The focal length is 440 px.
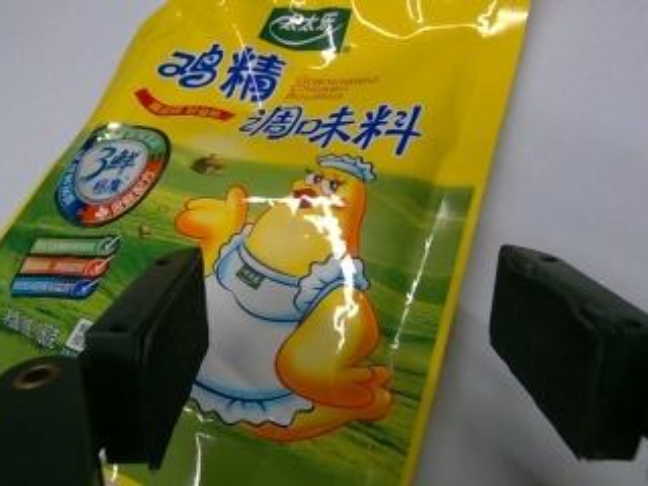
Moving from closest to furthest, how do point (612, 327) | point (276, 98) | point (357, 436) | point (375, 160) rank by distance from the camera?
point (612, 327) < point (357, 436) < point (375, 160) < point (276, 98)

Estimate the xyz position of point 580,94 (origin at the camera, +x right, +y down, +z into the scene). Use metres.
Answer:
(0.082, -0.047, 0.142)

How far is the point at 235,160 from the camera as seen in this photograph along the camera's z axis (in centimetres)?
13.5

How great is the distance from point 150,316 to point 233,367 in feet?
0.145

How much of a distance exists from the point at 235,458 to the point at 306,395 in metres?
0.022

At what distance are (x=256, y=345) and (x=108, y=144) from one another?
0.299 feet

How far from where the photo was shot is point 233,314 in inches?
4.37

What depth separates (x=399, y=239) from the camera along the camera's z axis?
11.8 centimetres

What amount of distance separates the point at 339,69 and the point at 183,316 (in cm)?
11.3

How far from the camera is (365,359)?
0.108 metres

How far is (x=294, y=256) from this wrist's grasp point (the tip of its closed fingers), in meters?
0.014

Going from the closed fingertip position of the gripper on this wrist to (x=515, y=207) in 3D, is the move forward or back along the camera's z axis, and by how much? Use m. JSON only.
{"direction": "forward", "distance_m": 0.019}

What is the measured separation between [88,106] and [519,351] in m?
0.193

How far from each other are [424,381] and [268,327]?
40mm

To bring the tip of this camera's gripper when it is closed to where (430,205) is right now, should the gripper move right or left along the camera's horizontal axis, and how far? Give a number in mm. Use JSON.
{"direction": "right", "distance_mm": 24}

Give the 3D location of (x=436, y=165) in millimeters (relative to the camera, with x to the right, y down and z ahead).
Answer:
(32, -22, 128)

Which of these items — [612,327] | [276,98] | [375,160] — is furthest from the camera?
[276,98]

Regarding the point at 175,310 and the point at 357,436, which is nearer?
the point at 175,310

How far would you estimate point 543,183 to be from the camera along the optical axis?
5.22 inches

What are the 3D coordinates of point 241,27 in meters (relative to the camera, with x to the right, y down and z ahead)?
(-0.032, -0.084, 0.170)

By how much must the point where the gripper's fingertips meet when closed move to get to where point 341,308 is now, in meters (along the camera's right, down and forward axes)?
(-0.001, 0.010, -0.002)

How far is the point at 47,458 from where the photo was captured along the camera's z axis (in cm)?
4.7

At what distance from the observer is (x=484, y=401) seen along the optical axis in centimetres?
11.3

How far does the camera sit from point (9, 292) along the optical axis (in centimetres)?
13.4

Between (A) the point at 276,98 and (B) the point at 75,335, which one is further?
(A) the point at 276,98

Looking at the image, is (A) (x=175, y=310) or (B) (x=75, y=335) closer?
(A) (x=175, y=310)

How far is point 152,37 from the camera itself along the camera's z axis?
17.7 centimetres
